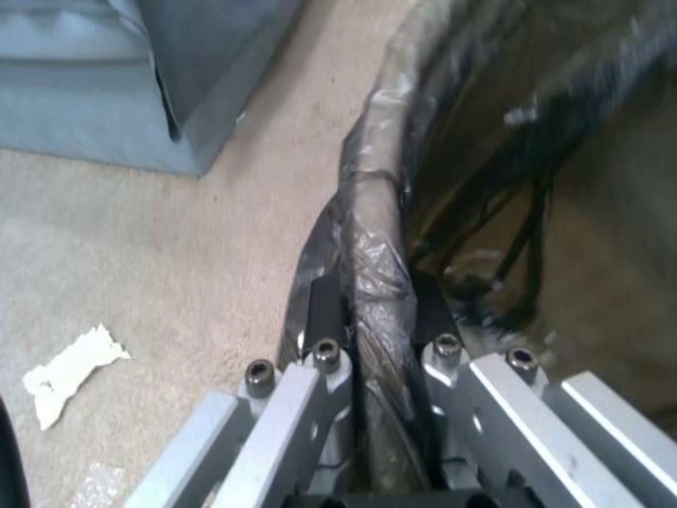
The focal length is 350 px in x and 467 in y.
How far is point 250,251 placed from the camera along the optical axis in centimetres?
50.5

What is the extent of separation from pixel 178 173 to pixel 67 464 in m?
0.357

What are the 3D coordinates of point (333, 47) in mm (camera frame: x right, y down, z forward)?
(-8, -326, 711)

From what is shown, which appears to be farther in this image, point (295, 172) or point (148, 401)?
point (295, 172)

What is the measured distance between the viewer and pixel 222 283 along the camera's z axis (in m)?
0.486

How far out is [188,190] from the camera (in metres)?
0.583

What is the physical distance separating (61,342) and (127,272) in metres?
0.106

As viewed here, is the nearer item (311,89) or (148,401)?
(148,401)

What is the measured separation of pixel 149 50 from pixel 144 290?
24.2 centimetres

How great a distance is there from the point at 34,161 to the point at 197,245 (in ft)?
1.503

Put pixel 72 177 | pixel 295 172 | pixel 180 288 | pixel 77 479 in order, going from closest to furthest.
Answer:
pixel 77 479 → pixel 180 288 → pixel 295 172 → pixel 72 177

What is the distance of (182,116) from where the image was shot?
1.552 feet

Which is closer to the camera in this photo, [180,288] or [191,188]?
[180,288]

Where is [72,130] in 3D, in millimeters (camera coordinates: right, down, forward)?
(-470, -172, 613)

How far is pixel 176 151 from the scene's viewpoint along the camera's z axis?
56.2 cm

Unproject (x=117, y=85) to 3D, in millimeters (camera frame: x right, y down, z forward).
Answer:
(-312, -186, 489)

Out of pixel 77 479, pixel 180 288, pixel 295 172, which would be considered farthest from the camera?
pixel 295 172

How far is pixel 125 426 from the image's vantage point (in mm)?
406

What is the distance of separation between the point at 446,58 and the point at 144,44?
39.6cm

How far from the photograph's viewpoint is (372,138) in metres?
0.129

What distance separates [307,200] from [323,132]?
0.117 metres

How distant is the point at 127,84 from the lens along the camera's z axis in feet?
1.584

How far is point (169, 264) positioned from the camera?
1.677 feet
